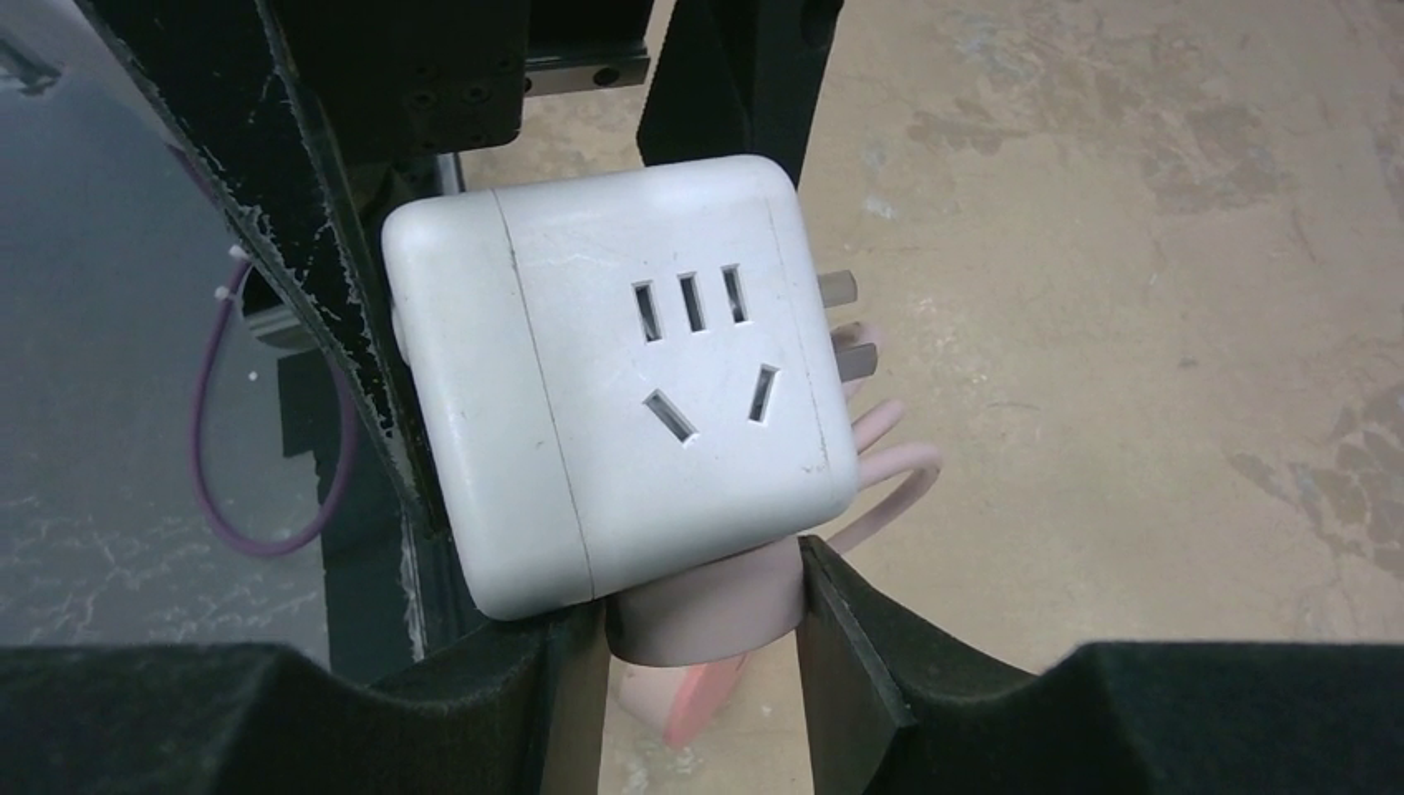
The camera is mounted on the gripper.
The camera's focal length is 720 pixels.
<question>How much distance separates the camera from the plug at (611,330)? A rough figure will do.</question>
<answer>9cm</answer>
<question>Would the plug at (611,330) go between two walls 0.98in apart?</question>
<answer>no</answer>
